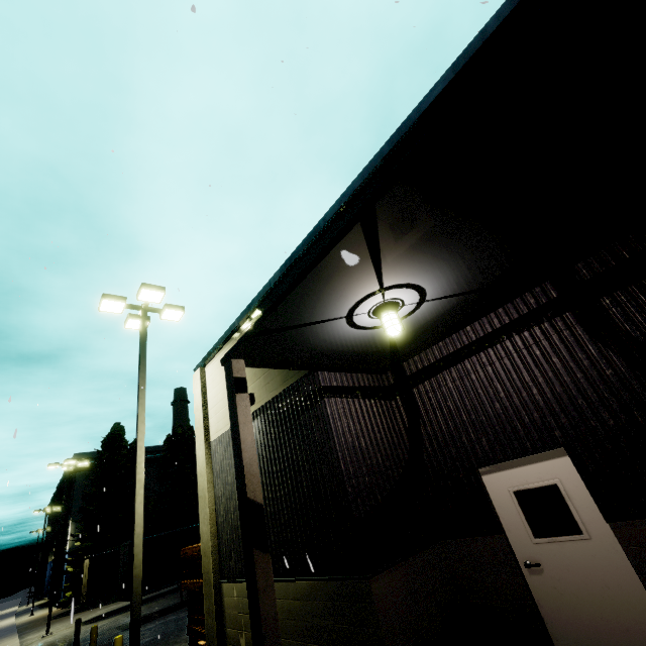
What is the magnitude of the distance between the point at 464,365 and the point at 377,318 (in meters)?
2.40

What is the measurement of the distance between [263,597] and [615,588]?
4.66 metres

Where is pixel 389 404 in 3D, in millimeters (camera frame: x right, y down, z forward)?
(1488, 1829, 7270)

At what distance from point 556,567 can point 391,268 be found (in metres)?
5.15

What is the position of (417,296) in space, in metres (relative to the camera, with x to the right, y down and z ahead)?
(1.38, -0.39, 4.71)

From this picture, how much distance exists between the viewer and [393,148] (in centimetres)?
556

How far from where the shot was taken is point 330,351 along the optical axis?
5723 millimetres

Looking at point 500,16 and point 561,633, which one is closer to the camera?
point 500,16

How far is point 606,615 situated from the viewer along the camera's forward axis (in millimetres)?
4363

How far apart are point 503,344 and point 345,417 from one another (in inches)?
124

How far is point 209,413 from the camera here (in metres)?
10.2

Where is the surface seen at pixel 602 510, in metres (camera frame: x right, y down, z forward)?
(3.84, 2.57, 4.44)

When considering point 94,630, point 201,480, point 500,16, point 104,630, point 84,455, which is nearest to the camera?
point 500,16

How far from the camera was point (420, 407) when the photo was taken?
22.4 feet

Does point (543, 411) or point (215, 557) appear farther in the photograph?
point (215, 557)

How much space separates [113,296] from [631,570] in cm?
1267

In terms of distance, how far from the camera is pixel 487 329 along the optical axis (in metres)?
5.98

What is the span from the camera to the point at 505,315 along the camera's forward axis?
577 centimetres

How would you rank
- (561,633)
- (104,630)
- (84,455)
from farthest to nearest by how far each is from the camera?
1. (84,455)
2. (104,630)
3. (561,633)

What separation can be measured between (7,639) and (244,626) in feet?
90.5

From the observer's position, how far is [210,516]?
29.1ft

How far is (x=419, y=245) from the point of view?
3.68 m
